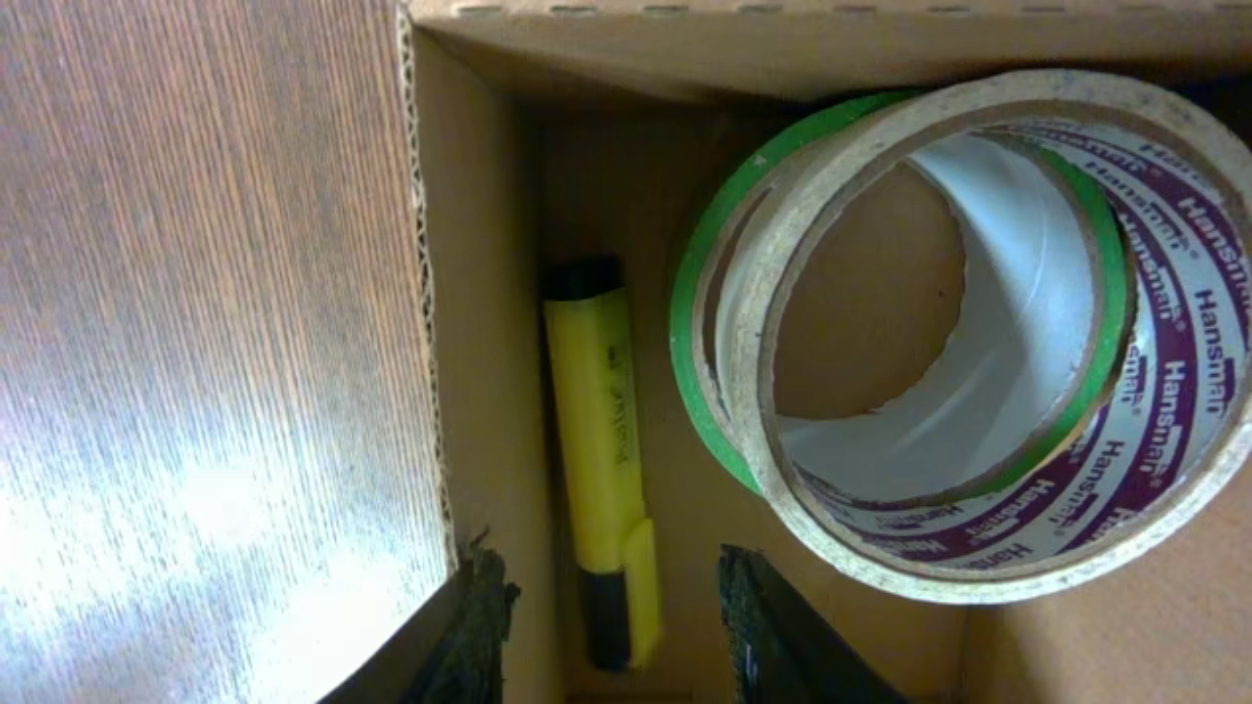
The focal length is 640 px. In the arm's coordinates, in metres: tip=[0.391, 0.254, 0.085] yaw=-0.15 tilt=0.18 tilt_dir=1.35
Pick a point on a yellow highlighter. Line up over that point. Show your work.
Yellow highlighter: pixel (601, 450)
Where the gripper would land: (617, 407)
Gap right in the picture ≈ -0.004 m
Gap up in the picture ≈ -0.012 m
Picture right, in the arm's axes = (cos(yaw), sin(yaw)) = (cos(-0.15), sin(-0.15)) = (0.989, -0.149)
Picture up, in the arm's axes = (-sin(yaw), cos(yaw)) = (0.149, 0.989)
Move = gap right × picture right + gap up × picture up = -0.004 × (0.989, -0.149) + (-0.012) × (0.149, 0.989) = (-0.006, -0.011) m
Goal = tip + move = (0.391, 0.254) + (-0.006, -0.011) = (0.385, 0.243) m
Length of the move = √((-0.006)² + (-0.011)²) = 0.013 m
Lined up already (within 0.02 m)? 0.013 < 0.02, so yes
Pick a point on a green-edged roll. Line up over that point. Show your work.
Green-edged roll: pixel (689, 335)
Where the gripper would land: (617, 407)
Gap right in the picture ≈ 0.015 m
Gap up in the picture ≈ 0.025 m
Picture right, in the arm's axes = (cos(yaw), sin(yaw)) = (cos(-0.15), sin(-0.15)) = (0.989, -0.149)
Picture up, in the arm's axes = (-sin(yaw), cos(yaw)) = (0.149, 0.989)
Move = gap right × picture right + gap up × picture up = 0.015 × (0.989, -0.149) + 0.025 × (0.149, 0.989) = (0.019, 0.022) m
Goal = tip + move = (0.391, 0.254) + (0.019, 0.022) = (0.410, 0.276) m
Length of the move = √(0.019² + 0.022²) = 0.029 m
Lined up already (within 0.02 m)? 0.029 ≥ 0.02, so no
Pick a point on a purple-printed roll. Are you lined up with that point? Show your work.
Purple-printed roll: pixel (1174, 335)
Where the gripper would land: (617, 407)
Gap right in the picture ≈ 0.103 m
Gap up in the picture ≈ 0.031 m
Picture right, in the arm's axes = (cos(yaw), sin(yaw)) = (cos(-0.15), sin(-0.15)) = (0.989, -0.149)
Picture up, in the arm's axes = (-sin(yaw), cos(yaw)) = (0.149, 0.989)
Move = gap right × picture right + gap up × picture up = 0.103 × (0.989, -0.149) + 0.031 × (0.149, 0.989) = (0.106, 0.015) m
Goal = tip + move = (0.391, 0.254) + (0.106, 0.015) = (0.497, 0.269) m
Length of the move = √(0.106² + 0.015²) = 0.107 m
Lined up (within 0.02 m)? 0.107 ≥ 0.02, so no
